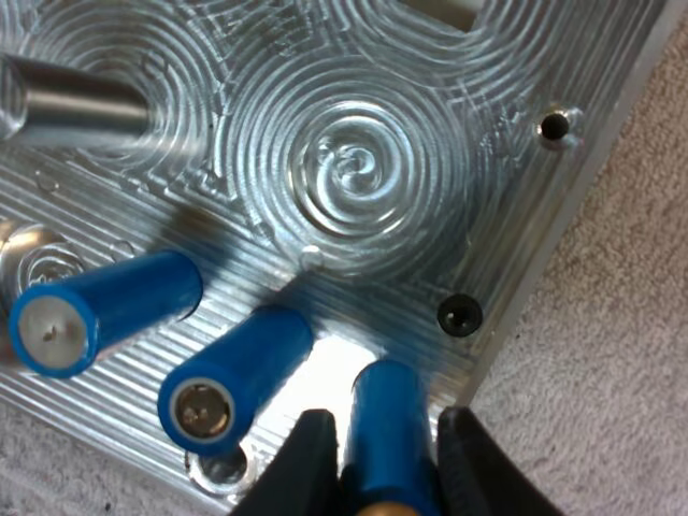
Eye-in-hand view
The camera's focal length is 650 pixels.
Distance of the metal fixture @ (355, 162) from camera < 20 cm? yes
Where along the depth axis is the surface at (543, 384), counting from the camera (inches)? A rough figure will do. ~8 in
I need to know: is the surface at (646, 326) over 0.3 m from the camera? no
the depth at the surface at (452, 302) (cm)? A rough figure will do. ~15 cm
